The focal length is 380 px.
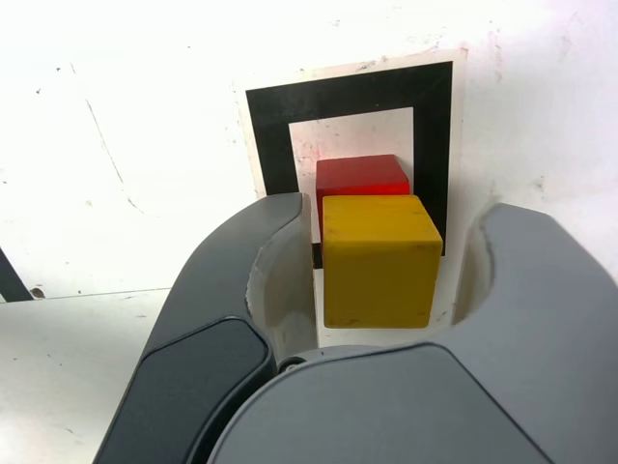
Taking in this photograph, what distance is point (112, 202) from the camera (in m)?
0.212

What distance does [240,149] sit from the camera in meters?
0.195

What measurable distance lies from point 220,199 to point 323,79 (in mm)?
84

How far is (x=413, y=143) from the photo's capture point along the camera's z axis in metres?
0.191

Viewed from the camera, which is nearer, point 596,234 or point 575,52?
point 575,52

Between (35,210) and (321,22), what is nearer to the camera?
(321,22)

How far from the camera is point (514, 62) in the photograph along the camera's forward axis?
0.563ft

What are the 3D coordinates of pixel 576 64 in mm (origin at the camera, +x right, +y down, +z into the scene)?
(124, -77, 171)

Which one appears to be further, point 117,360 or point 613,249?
point 117,360

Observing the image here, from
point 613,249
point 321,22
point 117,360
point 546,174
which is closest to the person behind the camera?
point 321,22

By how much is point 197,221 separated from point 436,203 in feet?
0.443

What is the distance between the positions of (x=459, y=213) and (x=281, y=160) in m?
0.102

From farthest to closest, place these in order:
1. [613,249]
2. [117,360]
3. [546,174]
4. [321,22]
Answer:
[117,360] > [613,249] > [546,174] > [321,22]

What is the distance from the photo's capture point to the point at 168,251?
0.746 feet

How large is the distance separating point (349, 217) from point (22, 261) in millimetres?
216

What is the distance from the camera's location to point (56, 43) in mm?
173

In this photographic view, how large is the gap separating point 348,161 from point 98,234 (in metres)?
0.152

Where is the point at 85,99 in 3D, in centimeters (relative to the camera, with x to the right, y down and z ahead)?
(-10.9, -6.6, 18.5)

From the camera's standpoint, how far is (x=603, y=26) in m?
0.164

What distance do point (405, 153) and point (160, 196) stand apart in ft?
0.441

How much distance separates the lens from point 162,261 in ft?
0.756

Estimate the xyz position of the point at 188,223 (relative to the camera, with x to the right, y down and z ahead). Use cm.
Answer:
(-6.8, -0.5, 21.7)

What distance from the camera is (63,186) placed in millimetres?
208
